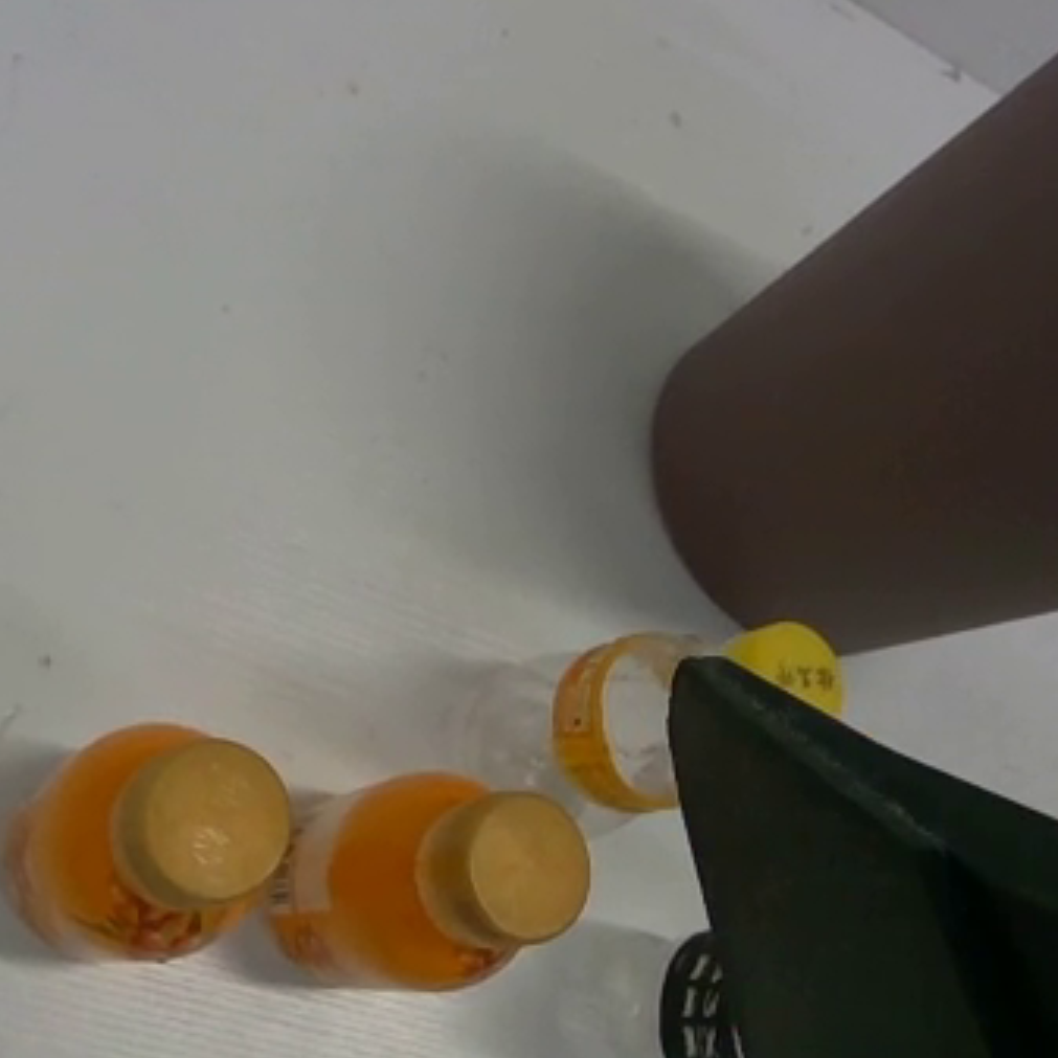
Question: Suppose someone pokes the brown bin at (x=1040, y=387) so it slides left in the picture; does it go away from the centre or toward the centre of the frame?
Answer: toward the centre

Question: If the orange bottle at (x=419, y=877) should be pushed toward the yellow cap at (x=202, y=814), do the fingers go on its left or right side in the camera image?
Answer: right

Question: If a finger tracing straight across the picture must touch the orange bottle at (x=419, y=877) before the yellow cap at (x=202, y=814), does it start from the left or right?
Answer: right

